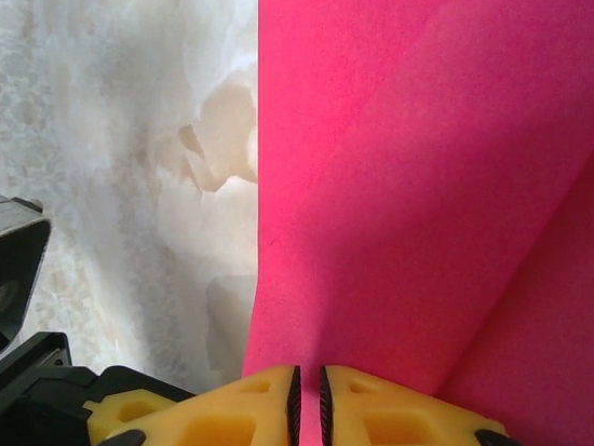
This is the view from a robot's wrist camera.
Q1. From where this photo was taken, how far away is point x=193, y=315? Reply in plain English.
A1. The distance between the lens and point x=193, y=315 is 5.9 inches.

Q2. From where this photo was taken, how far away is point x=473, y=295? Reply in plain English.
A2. The distance between the lens and point x=473, y=295 is 2.7 inches.

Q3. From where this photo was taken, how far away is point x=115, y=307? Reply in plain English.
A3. The distance between the lens and point x=115, y=307 is 8.5 inches.

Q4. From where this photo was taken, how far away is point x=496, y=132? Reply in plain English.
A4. The distance between the lens and point x=496, y=132 is 2.5 inches.

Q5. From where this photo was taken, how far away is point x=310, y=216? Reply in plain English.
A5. The distance between the lens and point x=310, y=216 is 3.6 inches.

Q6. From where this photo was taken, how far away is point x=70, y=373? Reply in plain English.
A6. The distance between the lens and point x=70, y=373 is 5.3 inches.

